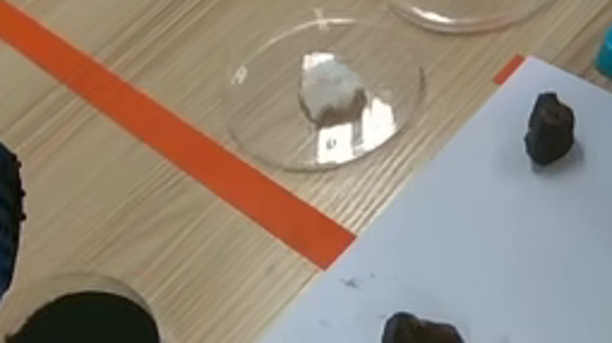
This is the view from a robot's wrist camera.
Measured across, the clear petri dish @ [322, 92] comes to 91 mm.
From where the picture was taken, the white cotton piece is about 416 mm away.
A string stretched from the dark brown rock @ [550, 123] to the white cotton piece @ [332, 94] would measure 97 mm.
